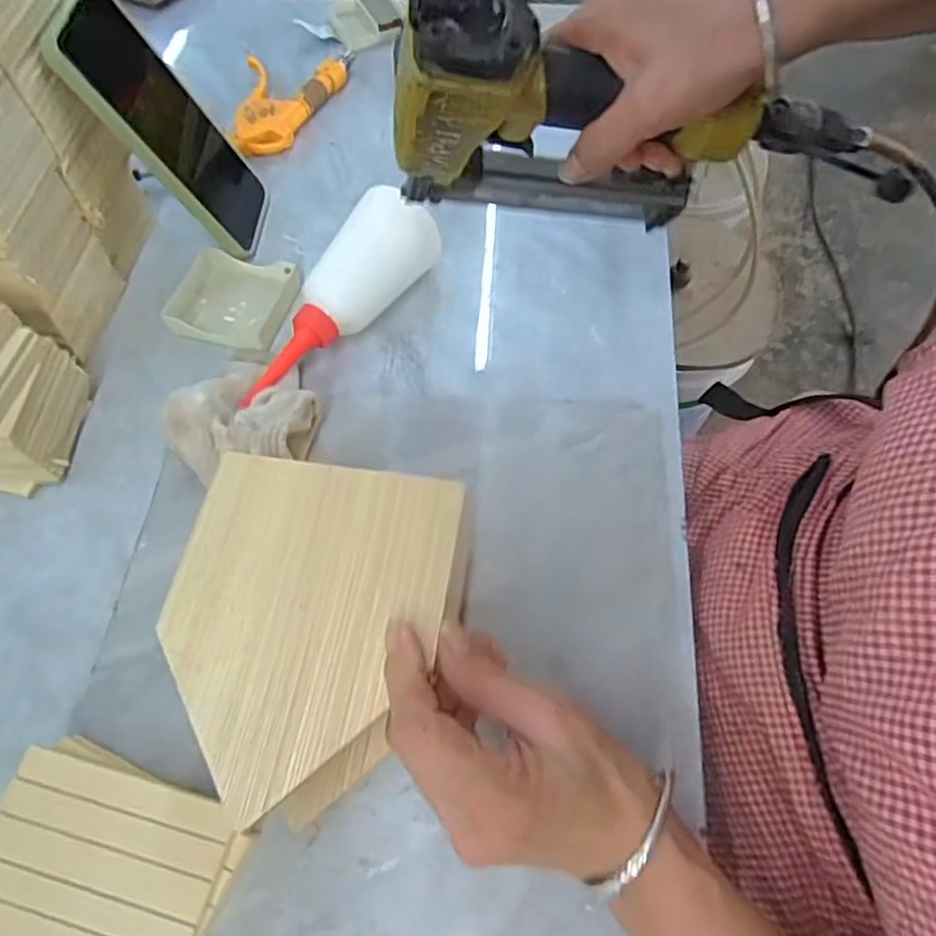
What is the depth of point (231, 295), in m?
0.461
